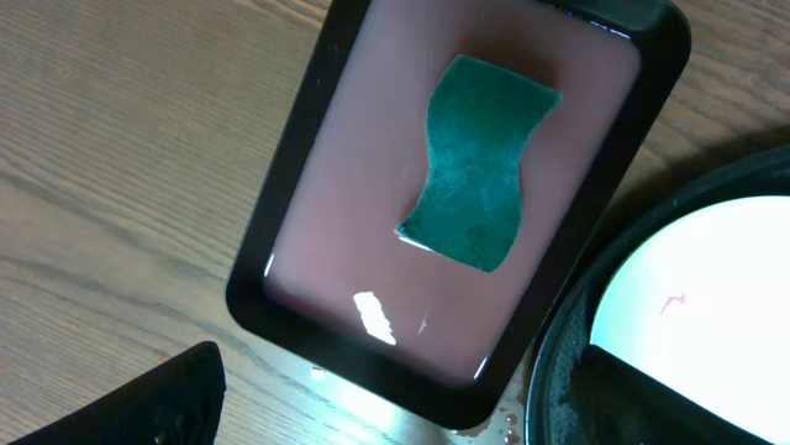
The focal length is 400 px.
Q: If I wanted my jaws lined up with the sponge, how far would I slide sideways in centimeters? Answer in a sentence.
A: I need to move sideways to line up with the sponge, and the move is 4.9cm to the right.
Q: How far past the fingertips, in the pointing direction, is the sponge in centimeters? Answer in a sentence.
A: The along-axis distance from the fingertips to the sponge works out to 15.7cm.
